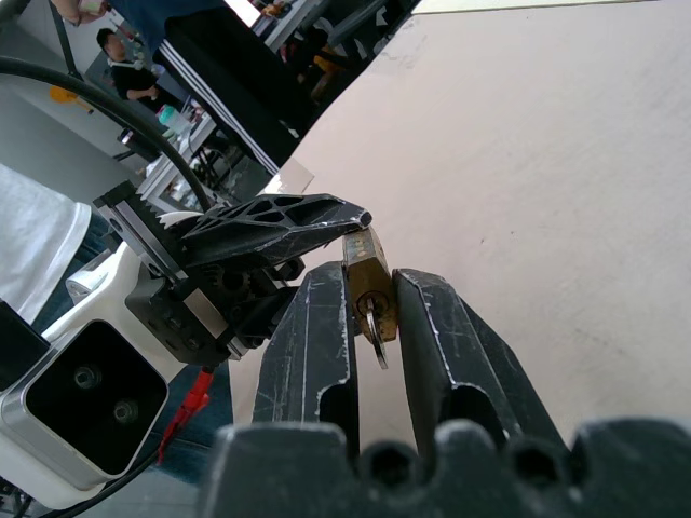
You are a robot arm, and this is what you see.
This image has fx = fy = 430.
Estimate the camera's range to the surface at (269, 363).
0.069 metres

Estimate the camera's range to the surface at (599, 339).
0.166 metres

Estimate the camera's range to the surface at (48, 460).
0.125 metres

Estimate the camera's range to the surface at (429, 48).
0.476 metres

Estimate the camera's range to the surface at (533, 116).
0.273 metres

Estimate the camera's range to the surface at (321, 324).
0.072 metres

